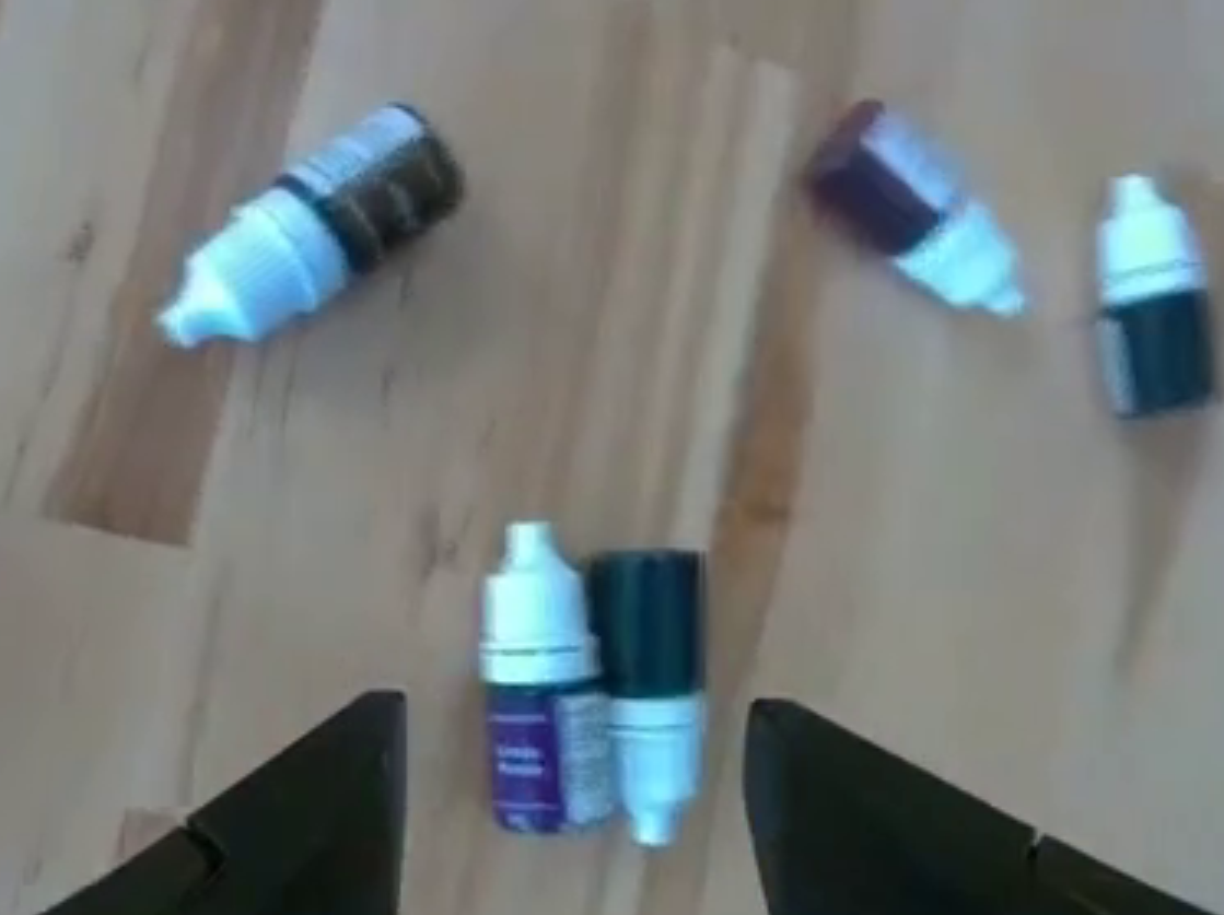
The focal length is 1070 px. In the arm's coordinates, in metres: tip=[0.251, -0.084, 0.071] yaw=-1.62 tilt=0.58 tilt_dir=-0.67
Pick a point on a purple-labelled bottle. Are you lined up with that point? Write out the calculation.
Purple-labelled bottle: at (536, 680)
Going straight down, the gripper lands at: (411, 728)
Gap right in the picture ≈ 0.015 m
Gap up in the picture ≈ 0.008 m
Picture right, in the arm's axes = (cos(yaw), sin(yaw)) = (cos(-1.62), sin(-1.62)) = (-0.049, -0.999)
Picture up, in the arm's axes = (-sin(yaw), cos(yaw)) = (0.999, -0.049)
Move = gap right · picture right + gap up · picture up = 0.015 · (-0.049, -0.999) + 0.008 · (0.999, -0.049) = (0.007, -0.015) m
Target = tip + move = (0.251, -0.084) + (0.007, -0.015) = (0.258, -0.099) m
Length of the move = √(0.007² + (-0.015)²) = 0.017 m
Lined up (within 0.02 m)? 0.017 < 0.02, so yes
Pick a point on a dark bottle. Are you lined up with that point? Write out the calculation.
Dark bottle: at (648, 677)
Going straight down, the gripper lands at: (411, 728)
Gap right in the picture ≈ 0.035 m
Gap up in the picture ≈ 0.008 m
Picture right, in the arm's axes = (cos(yaw), sin(yaw)) = (cos(-1.62), sin(-1.62)) = (-0.049, -0.999)
Picture up, in the arm's axes = (-sin(yaw), cos(yaw)) = (0.999, -0.049)
Move = gap right · picture right + gap up · picture up = 0.035 · (-0.049, -0.999) + 0.008 · (0.999, -0.049) = (0.006, -0.035) m
Target = tip + move = (0.251, -0.084) + (0.006, -0.035) = (0.257, -0.119) m
Length of the move = √(0.006² + (-0.035)²) = 0.036 m
Lined up (within 0.02 m)? 0.036 ≥ 0.02, so no
